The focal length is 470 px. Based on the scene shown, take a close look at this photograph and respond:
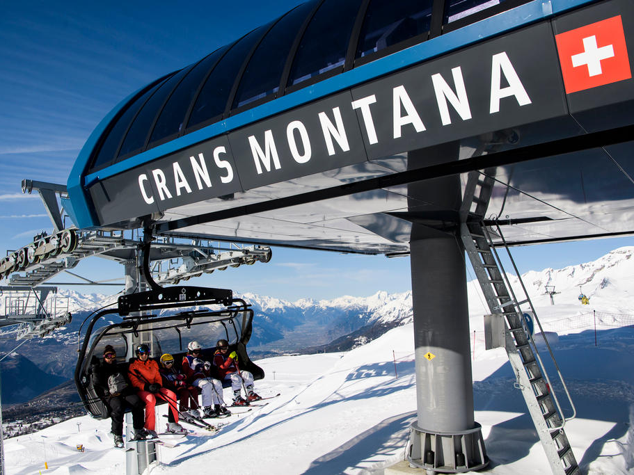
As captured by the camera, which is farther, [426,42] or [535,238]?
[535,238]

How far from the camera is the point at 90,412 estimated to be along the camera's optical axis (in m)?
6.71

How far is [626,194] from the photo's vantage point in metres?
6.97

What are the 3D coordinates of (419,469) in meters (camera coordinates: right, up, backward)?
(1.68, -3.79, -7.70)

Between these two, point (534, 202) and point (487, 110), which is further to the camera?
point (534, 202)

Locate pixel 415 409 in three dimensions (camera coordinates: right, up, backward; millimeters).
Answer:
(2649, -4663, -12721)

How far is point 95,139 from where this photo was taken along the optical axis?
8496 millimetres

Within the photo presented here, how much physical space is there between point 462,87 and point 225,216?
4.66 m

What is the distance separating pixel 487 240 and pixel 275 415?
1447cm

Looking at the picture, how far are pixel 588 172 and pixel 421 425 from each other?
15.9 feet

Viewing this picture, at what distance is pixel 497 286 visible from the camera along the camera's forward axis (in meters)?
7.42

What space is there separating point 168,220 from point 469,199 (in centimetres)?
512

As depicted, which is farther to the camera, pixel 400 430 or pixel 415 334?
pixel 400 430

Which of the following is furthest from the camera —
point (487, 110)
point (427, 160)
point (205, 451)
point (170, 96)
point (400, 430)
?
point (205, 451)

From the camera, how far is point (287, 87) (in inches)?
216

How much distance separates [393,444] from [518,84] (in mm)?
8387

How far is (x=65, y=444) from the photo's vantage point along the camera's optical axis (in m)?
34.8

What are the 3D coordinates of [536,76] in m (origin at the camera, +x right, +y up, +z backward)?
(1.76, 1.29, -3.79)

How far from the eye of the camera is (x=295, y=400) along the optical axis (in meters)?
21.5

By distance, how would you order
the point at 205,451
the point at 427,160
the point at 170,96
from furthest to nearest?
1. the point at 205,451
2. the point at 170,96
3. the point at 427,160

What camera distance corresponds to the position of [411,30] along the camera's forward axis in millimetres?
4610

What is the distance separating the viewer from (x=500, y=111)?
401 centimetres

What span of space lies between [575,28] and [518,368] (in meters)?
4.96
